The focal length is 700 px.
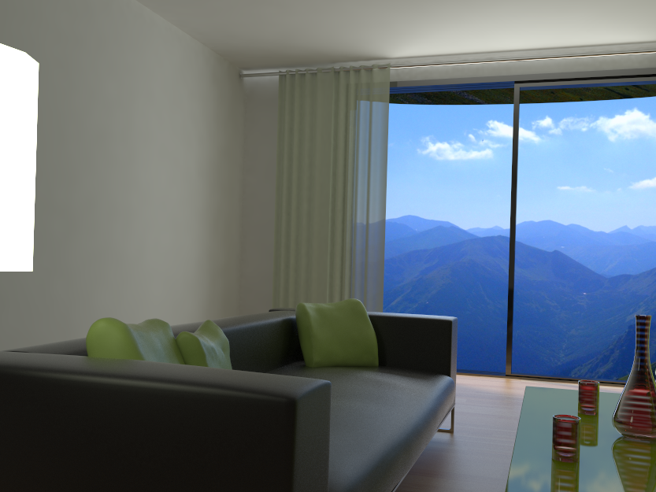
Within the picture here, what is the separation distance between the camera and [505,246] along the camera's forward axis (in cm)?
1174

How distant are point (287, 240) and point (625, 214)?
7121 millimetres

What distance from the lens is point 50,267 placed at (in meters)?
3.98

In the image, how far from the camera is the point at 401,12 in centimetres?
486

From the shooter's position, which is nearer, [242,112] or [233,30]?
[233,30]

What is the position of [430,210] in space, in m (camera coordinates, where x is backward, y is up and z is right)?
(-11.97, 0.60, 1.75)

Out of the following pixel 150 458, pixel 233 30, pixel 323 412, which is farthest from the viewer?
pixel 233 30

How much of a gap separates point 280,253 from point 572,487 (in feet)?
15.2

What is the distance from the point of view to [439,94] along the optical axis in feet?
39.4

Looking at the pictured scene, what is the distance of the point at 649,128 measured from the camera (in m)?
11.1

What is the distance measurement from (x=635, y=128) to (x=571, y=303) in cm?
295

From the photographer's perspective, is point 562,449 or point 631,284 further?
point 631,284

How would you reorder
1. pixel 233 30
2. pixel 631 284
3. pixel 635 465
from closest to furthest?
pixel 635 465, pixel 233 30, pixel 631 284

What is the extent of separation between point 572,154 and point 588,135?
1.27ft

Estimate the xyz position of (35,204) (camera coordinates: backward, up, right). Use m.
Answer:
(-3.87, 0.23, -1.62)

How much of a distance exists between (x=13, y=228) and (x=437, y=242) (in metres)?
11.0

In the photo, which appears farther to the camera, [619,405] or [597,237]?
[597,237]

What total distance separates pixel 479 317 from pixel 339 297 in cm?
631

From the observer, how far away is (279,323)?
11.0 ft

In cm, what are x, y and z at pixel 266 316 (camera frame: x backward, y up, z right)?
(-334, -34, -29)

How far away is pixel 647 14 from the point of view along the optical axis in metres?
4.78

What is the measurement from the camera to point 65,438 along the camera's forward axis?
148 centimetres

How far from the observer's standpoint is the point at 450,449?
11.1ft
